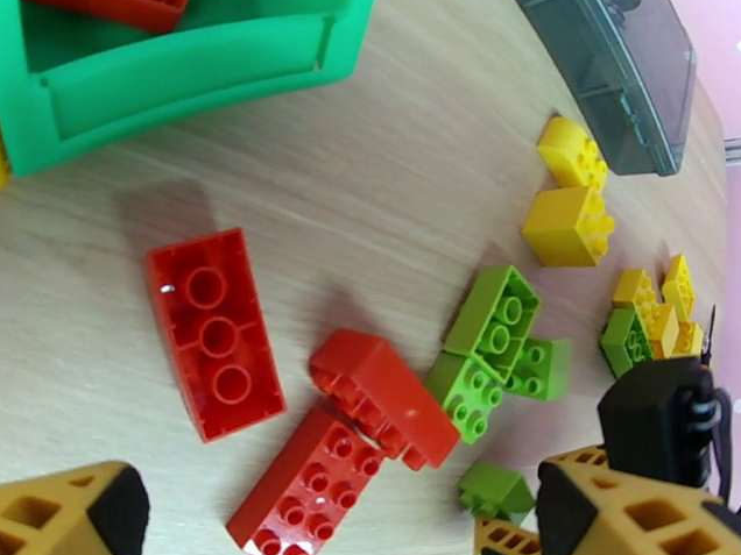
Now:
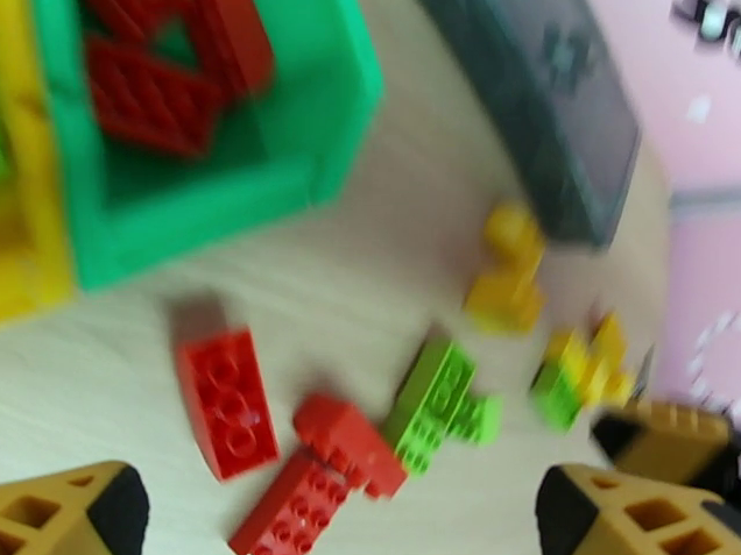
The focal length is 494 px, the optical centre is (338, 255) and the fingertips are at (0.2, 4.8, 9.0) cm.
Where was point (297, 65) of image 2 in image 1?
out of view
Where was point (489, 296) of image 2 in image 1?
[551, 218]
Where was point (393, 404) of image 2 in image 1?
[439, 347]
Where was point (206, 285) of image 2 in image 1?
[190, 182]
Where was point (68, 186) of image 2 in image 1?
out of view
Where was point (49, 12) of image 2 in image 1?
out of view
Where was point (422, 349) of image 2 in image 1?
[473, 281]
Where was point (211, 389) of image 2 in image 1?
[189, 310]
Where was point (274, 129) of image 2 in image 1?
out of view
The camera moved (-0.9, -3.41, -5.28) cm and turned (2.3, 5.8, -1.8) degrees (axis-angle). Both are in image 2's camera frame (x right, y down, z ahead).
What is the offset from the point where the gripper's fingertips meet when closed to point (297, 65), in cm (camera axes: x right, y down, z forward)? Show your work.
Match in image 1: out of view, so can't triangulate
Depth ≈ 19.7 cm
Right of the camera ≈ -1.7 cm
Down from the camera ≈ -8.0 cm
From the fingertips = (right, down, depth) - fingertips = (-1.7, -8.0, 19.7) - (0.2, 4.8, 9.0) = (-1.9, -12.8, 10.7) cm
Between the fingers? no
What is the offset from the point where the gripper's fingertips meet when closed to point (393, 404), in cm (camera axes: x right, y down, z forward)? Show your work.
Match in image 1: (439, 347)
Lens distortion: small, but the point shifts too little to triangulate reliably
Depth ≈ 28.1 cm
Right of the camera ≈ 3.2 cm
Down from the camera ≈ 8.8 cm
From the fingertips = (right, down, depth) - fingertips = (3.2, 8.8, 28.1) - (0.2, 4.8, 9.0) = (3.0, 4.0, 19.1) cm
Between the fingers? no
